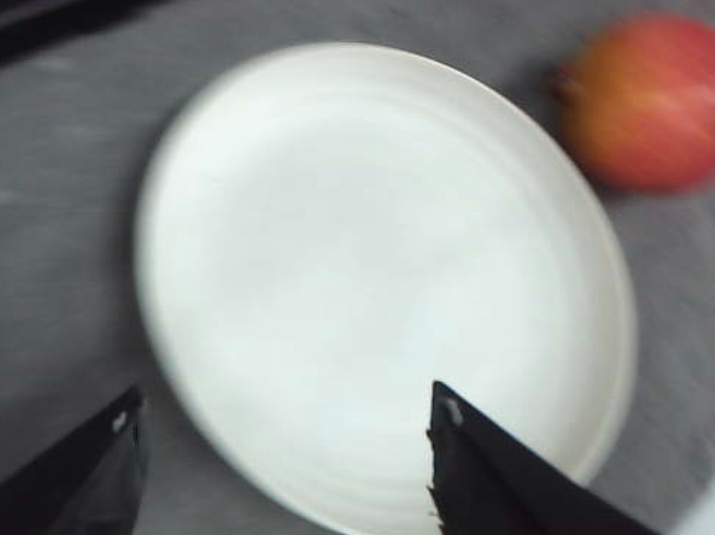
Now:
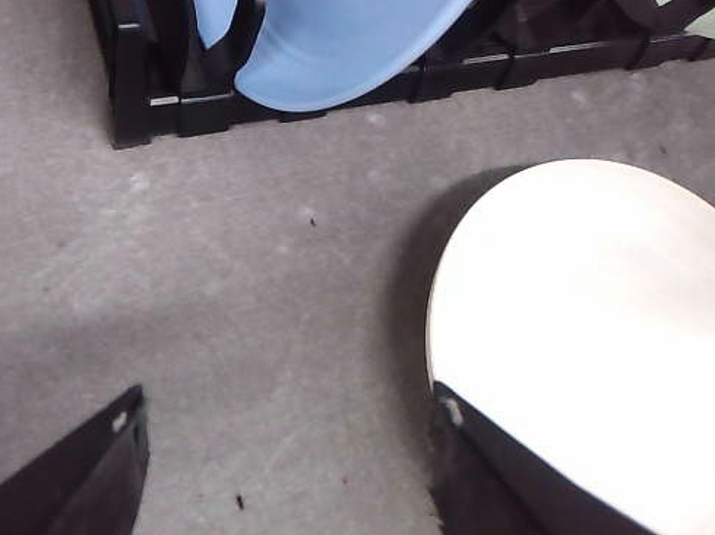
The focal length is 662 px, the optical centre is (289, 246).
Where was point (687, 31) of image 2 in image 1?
out of view
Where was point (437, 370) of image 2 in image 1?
[173, 337]
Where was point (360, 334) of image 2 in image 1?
[87, 319]
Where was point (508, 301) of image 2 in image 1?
[254, 234]
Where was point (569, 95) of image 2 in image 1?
out of view
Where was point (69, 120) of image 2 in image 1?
out of view
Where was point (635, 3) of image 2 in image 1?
out of view
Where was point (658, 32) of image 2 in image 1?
out of view
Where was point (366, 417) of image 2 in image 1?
hidden
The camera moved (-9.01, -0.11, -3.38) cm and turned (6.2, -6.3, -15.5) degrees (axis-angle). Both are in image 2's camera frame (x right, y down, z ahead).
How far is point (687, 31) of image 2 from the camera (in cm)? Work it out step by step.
Match in image 1: out of view, so can't triangulate
Depth by eye ≈ 37.9 cm
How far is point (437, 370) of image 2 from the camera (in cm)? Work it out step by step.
Match in image 1: (173, 337)
Lens distortion: small
With the camera's turn undone = (173, 337) rotated by (-6.2, 6.3, 15.5) degrees = (215, 384)
Shift in x = 215 - 437 = -222 px
Pixels from centre = 215 - 289 = -74 px
Depth = (focal length * move right - pixels from centre * move ahead) / shift = (662 * (-9.01) - (-74) * (-3.38)) / (-222) = (-5964.62 - 250.12) / (-222) = -6214.74 / (-222) = 28.0 cm
